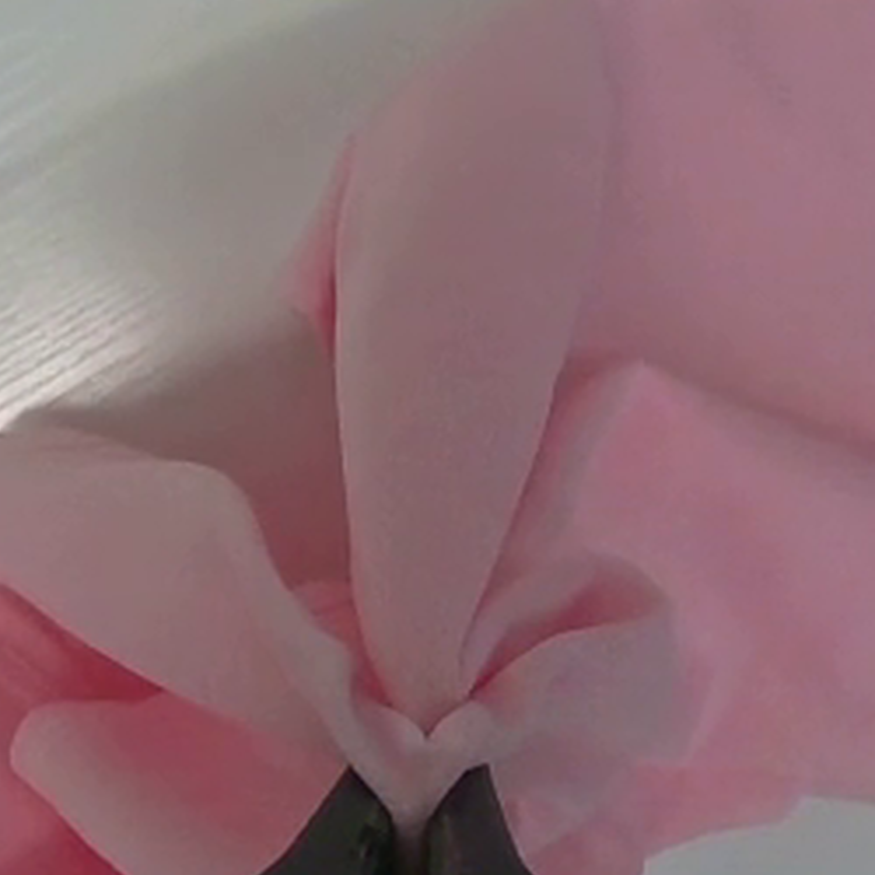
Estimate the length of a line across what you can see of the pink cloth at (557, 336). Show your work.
Real size ≈ 18.6 cm
Opposite edges: (486, 31), (676, 839)
Apparent size = sqrt((676 - 486)^2 + (839 - 31)^2) = 830 px
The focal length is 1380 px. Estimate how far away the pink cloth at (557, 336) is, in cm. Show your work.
Distance = focal length * real size / apparent size = 1380 * 18.6 / 830 = 30.9 cm
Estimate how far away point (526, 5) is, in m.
0.284
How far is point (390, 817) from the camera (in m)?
0.119
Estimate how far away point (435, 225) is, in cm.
27.5
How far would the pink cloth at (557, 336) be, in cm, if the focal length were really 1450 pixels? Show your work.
Distance = focal length * real size / apparent size = 1450 * 18.6 / 830 = 32.5 cm
